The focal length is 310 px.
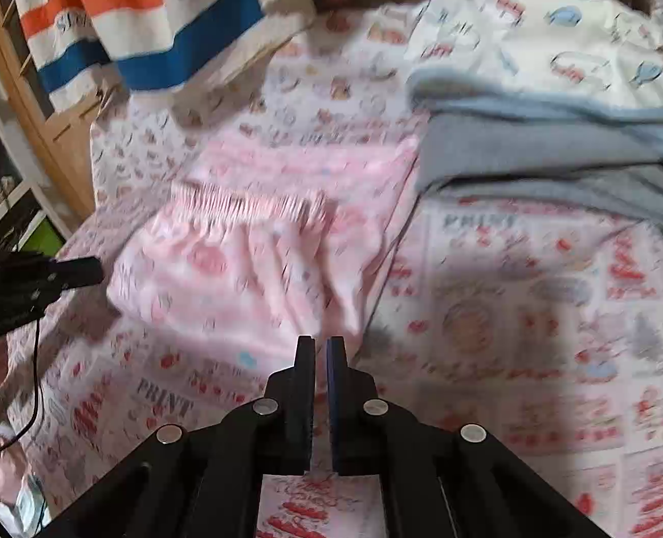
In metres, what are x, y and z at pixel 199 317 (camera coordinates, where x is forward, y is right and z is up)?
(0.165, -0.075, -0.028)

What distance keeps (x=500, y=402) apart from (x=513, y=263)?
0.286ft

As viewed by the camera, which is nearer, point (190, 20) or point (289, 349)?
point (289, 349)

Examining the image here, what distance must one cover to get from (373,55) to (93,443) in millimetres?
463

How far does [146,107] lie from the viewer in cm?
35.6

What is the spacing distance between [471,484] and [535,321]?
0.374ft

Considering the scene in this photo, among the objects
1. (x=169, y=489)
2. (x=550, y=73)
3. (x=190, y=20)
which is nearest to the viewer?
(x=169, y=489)

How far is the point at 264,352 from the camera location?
0.494 ft

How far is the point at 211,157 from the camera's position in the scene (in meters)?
0.31

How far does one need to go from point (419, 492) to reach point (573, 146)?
0.711ft

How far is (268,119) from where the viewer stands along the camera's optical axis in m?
0.42

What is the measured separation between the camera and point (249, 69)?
1.175ft

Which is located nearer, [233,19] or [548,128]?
[548,128]

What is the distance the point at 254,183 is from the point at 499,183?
21.5 cm

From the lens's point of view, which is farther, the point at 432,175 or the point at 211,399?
the point at 432,175

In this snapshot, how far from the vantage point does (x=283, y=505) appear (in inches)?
4.26

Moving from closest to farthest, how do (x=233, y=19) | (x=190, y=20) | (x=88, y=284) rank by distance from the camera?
(x=88, y=284) < (x=190, y=20) < (x=233, y=19)

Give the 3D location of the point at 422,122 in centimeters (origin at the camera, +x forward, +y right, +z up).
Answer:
(32.8, 10.8, 17.1)

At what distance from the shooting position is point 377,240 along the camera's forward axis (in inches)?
7.34

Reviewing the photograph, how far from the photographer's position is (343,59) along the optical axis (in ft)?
1.05

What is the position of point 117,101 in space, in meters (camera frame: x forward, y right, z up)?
(0.457, -0.433, 0.340)

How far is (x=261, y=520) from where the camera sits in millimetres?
104
